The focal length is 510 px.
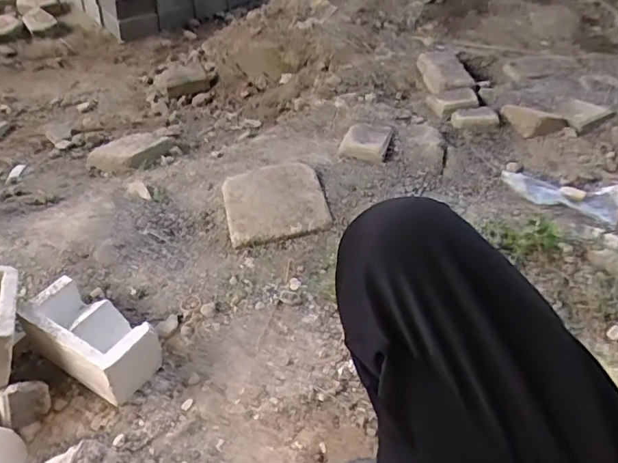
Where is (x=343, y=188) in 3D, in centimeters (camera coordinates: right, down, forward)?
(7.2, -9.1, 107.1)

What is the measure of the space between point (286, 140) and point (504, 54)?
2.927 ft

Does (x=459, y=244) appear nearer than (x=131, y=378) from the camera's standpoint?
Yes

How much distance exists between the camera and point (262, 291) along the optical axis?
36.17 inches

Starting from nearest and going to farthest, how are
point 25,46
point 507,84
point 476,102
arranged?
1. point 476,102
2. point 507,84
3. point 25,46

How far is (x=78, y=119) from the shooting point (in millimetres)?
1751

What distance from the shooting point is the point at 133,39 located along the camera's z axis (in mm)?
2295

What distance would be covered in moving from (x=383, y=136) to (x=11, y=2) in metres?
2.083

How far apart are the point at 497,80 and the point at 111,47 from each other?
1.575m

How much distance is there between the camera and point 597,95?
1472 mm

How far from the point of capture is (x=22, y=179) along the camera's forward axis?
1457 mm

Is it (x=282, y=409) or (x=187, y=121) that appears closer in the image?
(x=282, y=409)

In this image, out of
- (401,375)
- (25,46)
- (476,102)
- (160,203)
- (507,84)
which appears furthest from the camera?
(25,46)

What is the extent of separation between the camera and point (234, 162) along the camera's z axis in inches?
47.11

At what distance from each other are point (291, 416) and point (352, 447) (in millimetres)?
98

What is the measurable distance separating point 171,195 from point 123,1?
141.7cm

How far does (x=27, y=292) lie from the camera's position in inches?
36.56

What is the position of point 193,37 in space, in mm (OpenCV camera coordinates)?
(-522, -874, 2274)

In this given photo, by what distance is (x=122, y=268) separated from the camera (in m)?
0.959

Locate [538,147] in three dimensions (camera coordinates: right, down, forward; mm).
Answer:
(571, -211, 1300)

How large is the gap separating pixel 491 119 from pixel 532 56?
0.596 meters

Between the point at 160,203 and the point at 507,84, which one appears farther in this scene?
the point at 507,84

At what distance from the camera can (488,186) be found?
1.153 m
